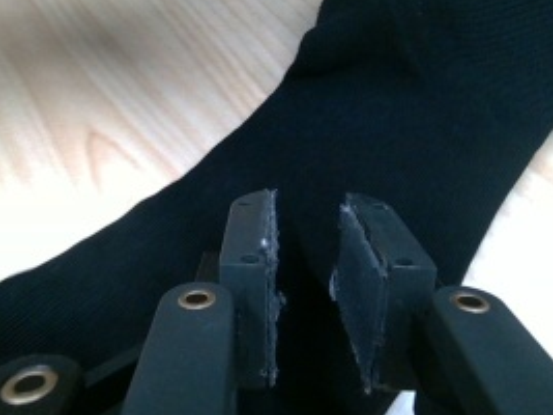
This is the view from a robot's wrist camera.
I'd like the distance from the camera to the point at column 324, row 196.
12.4 cm.
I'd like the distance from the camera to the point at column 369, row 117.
14.7 cm.
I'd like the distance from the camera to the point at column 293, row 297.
10.2 cm.
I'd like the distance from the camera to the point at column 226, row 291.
7.1 cm.
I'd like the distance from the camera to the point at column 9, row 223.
13.3 cm.
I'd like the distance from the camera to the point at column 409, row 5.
16.5 cm.
